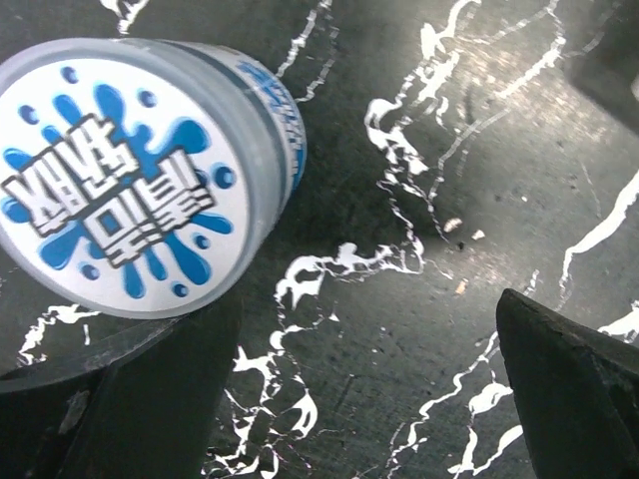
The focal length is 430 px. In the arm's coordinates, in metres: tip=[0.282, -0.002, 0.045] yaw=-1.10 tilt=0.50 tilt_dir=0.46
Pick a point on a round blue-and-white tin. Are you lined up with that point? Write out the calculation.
Round blue-and-white tin: at (138, 142)
Going straight down, the gripper lands at: (366, 259)
Offset right in the picture ~ -0.047 m
Offset up in the picture ~ 0.059 m
Picture right, in the arm's axes = (cos(yaw), sin(yaw)) = (cos(-1.10), sin(-1.10)) = (0.454, -0.891)
Picture up, in the arm's axes = (-sin(yaw), cos(yaw)) = (0.891, 0.454)
Move = offset right * picture right + offset up * picture up = -0.047 * (0.454, -0.891) + 0.059 * (0.891, 0.454) = (0.031, 0.069) m
New position = tip + move = (0.282, -0.002) + (0.031, 0.069) = (0.313, 0.067) m
Distance to move = sqrt(0.031**2 + 0.069**2) = 0.076 m
Lined up (within 0.02 m)? 0.076 >= 0.02, so no
